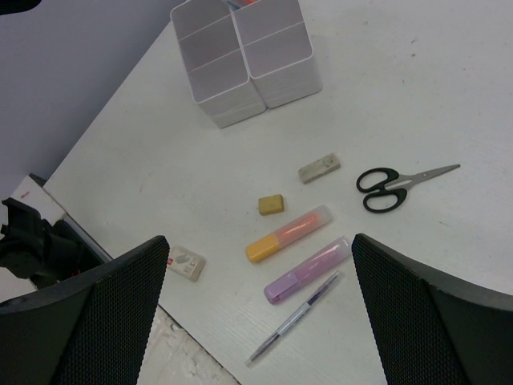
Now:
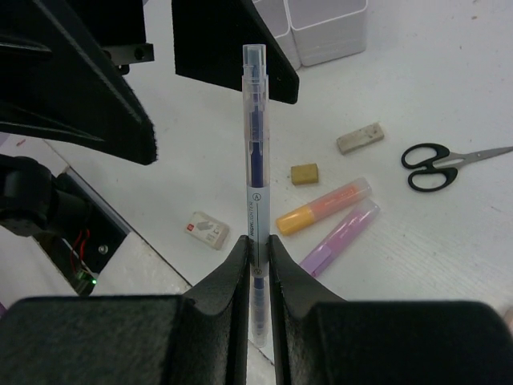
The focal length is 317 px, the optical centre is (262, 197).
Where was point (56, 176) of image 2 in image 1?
[52, 223]
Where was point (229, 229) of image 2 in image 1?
[206, 262]
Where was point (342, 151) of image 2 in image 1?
[303, 181]
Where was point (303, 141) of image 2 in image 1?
[270, 175]
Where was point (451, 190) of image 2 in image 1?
[403, 209]
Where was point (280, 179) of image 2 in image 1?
[251, 211]
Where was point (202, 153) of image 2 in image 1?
[182, 192]
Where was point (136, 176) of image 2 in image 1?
[124, 218]
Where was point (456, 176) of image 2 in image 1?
[406, 196]
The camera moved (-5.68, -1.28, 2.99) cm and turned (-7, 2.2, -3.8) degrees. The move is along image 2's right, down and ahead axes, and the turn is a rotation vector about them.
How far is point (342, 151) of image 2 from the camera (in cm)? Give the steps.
Match in image 1: (303, 181)
Lens distortion: small
Without the rotation = (303, 181) rotated by (7, -2.2, 3.8) degrees = (293, 144)
Parallax in x = 293 - 342 = -49 px
Pixels from centre = 293 - 262 = 31 px
Depth = (focal length * move right - pixels from centre * move ahead) / parallax = (317 * (-5.68) - 31 * 2.99) / (-49) = (-1800.56 - 92.69) / (-49) = -1893.25 / (-49) = 38.6 cm
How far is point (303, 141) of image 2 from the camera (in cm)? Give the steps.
Match in image 1: (270, 175)
Lens distortion: small
Without the rotation = (270, 175) rotated by (7, -2.2, 3.8) degrees = (261, 136)
Parallax in x = 261 - 303 = -42 px
Pixels from centre = 261 - 262 = -1 px
Depth = (focal length * move right - pixels from centre * move ahead) / parallax = (317 * (-5.68) - (-1) * 2.99) / (-42) = (-1800.56 - (-2.99)) / (-42) = -1797.57 / (-42) = 42.8 cm
